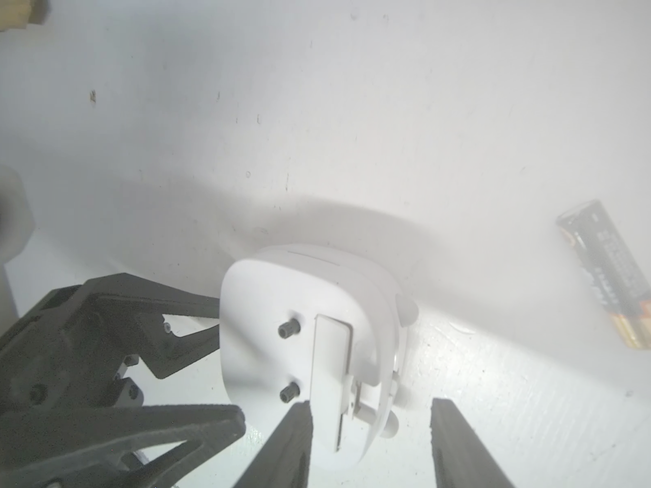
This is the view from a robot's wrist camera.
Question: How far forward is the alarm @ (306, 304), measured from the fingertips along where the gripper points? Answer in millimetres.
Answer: The alarm @ (306, 304) is 29mm ahead.

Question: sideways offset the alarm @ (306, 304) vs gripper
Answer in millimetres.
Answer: Should be 20mm left.

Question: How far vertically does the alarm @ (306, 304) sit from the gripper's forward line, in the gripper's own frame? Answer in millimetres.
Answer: 19mm up relative to the gripper axis.

